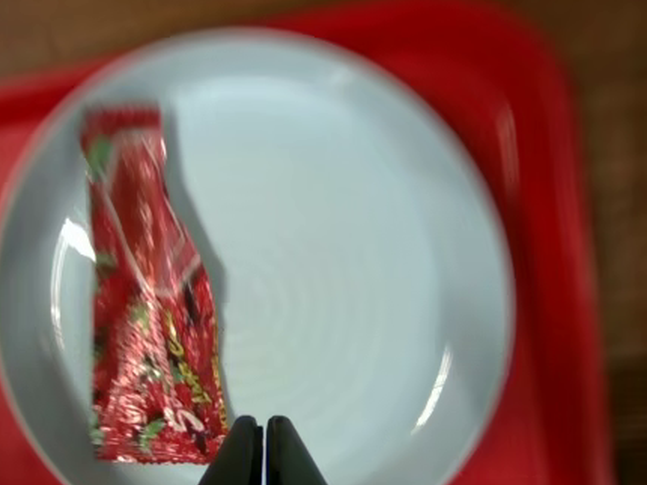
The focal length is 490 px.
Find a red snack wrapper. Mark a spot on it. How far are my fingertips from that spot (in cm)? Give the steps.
Where the fingertips would meet: at (260, 438), depth ≈ 9.5 cm
Red snack wrapper: at (157, 393), depth ≈ 18.6 cm
Ahead = object depth - fingertip depth = 18.6 - 9.5 = 9.1 cm
Right of the fingertips ≈ -4.0 cm
Down from the fingertips ≈ 1.6 cm
Total distance = sqrt(ahead^2 + right^2 + down^2) = sqrt(9.1^2 + (-4.0)^2 + 1.6^2) = 10.1 cm
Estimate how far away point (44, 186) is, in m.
0.186
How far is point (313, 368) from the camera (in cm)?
18.2
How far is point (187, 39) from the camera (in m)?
0.190
